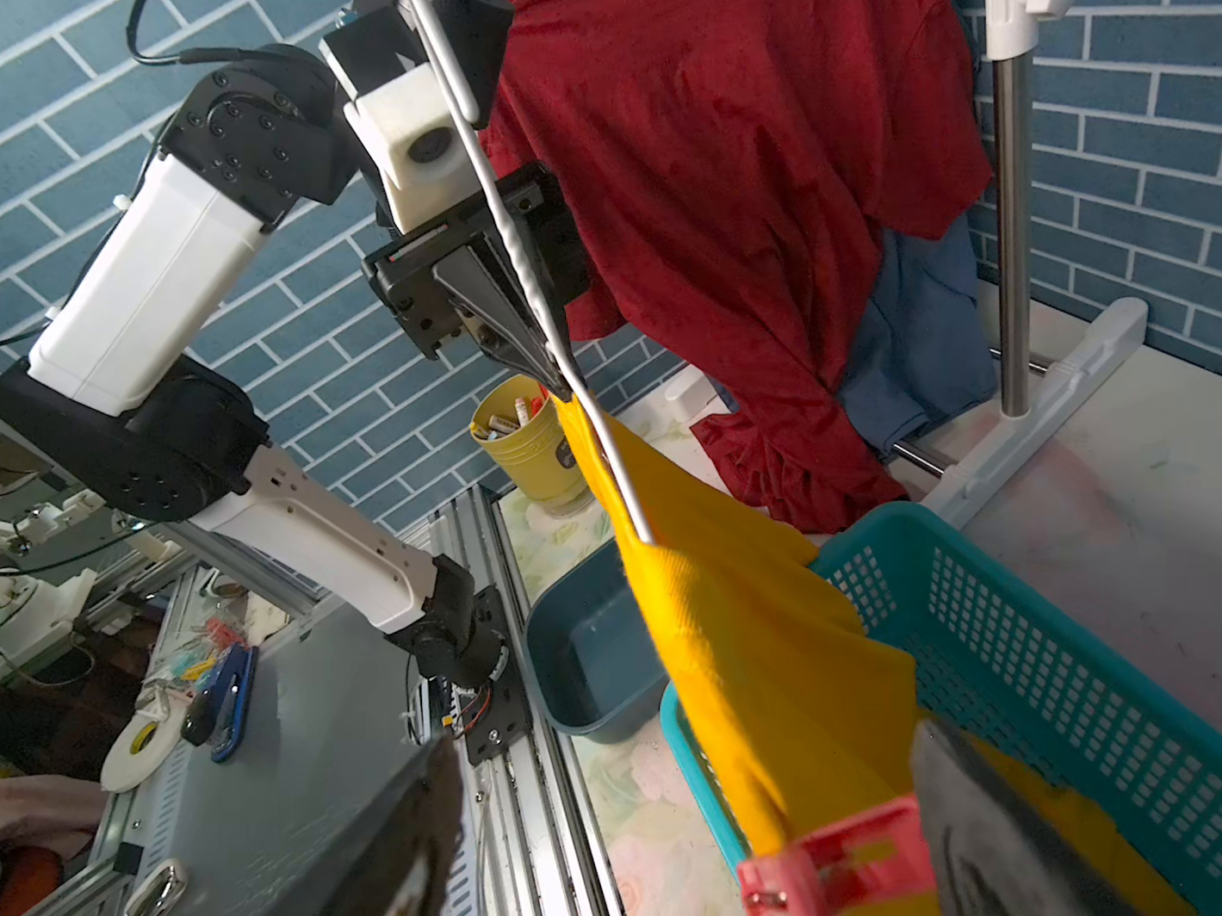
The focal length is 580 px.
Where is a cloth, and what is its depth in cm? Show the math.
Position in the image: (919, 357)
Opposite edges: (851, 348), (979, 325)
Size in pixels = √((979 - 851)² + (348 - 325)²) = 130 px
Real size ≈ 13.9 cm
Depth = focal length × real size / size in pixels = 580 × 13.9 / 130 = 62.0 cm
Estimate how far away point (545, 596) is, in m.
0.611
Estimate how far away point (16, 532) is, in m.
0.921
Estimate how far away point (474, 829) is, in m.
0.548
